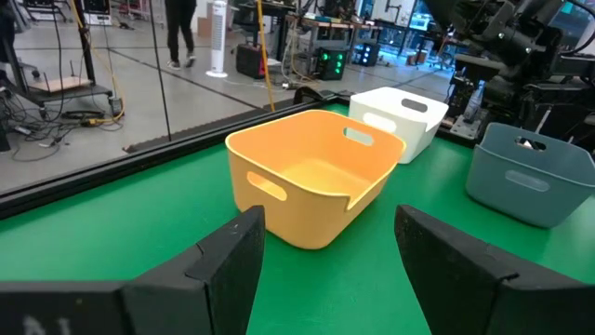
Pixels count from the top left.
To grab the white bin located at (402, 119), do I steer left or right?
right
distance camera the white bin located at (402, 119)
I'd estimate 47.1cm.
